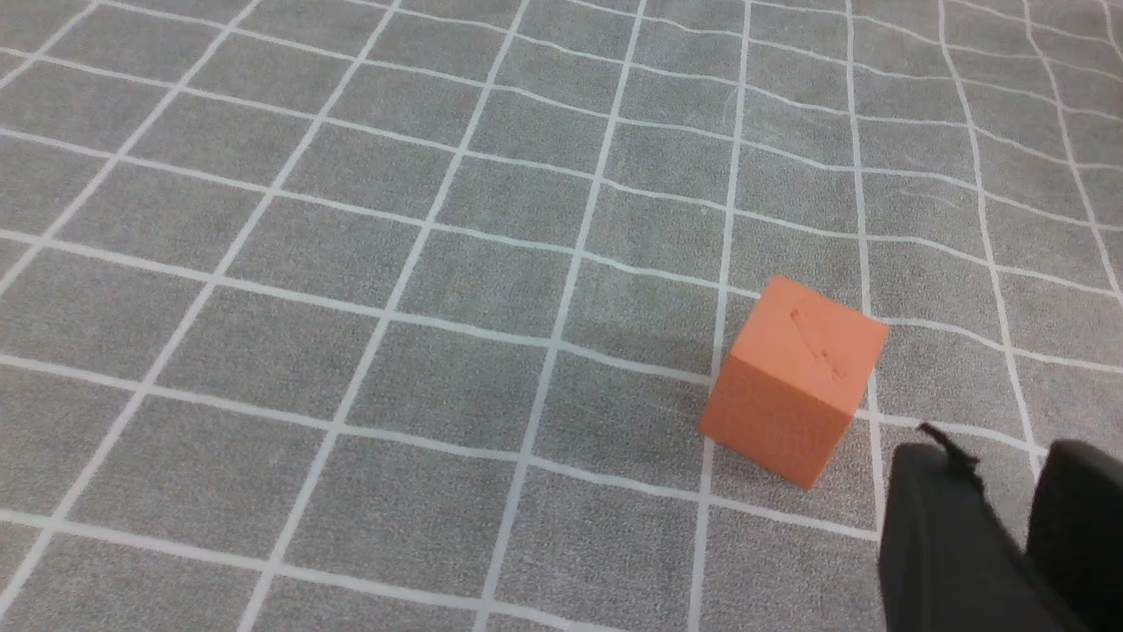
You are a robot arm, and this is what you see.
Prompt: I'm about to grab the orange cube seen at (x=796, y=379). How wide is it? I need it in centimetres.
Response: 3.4 cm

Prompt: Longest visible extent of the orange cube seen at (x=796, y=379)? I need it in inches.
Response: I make the orange cube seen at (x=796, y=379) about 1.9 in.

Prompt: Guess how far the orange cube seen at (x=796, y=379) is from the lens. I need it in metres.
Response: About 0.226 m from the camera.

